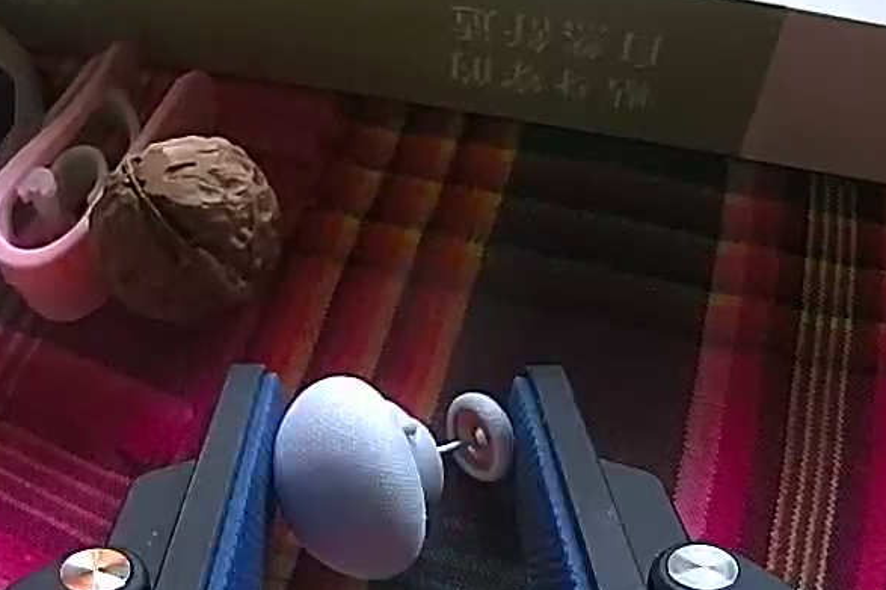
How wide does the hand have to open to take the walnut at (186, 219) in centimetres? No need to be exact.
roughly 3 cm
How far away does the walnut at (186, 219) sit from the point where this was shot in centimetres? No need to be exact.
roughly 12 cm
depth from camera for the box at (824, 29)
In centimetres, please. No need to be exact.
roughly 13 cm
